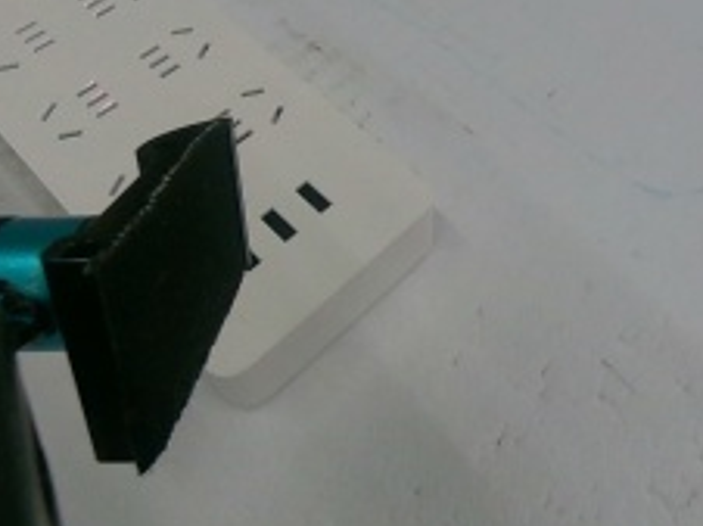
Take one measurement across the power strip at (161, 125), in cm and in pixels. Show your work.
Real size ≈ 8.4 cm
Opposite edges: (66, 208), (256, 43)
Apparent size = sqrt((256 - 66)^2 + (208 - 43)^2) = 252 px
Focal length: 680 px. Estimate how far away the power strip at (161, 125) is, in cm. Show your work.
Depth = focal length * real size / apparent size = 680 * 8.4 / 252 = 22.7 cm
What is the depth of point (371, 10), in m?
0.30
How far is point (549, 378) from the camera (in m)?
0.21
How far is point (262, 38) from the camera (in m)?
0.28
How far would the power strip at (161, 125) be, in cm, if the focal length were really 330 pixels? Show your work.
Depth = focal length * real size / apparent size = 330 * 8.4 / 252 = 11.0 cm
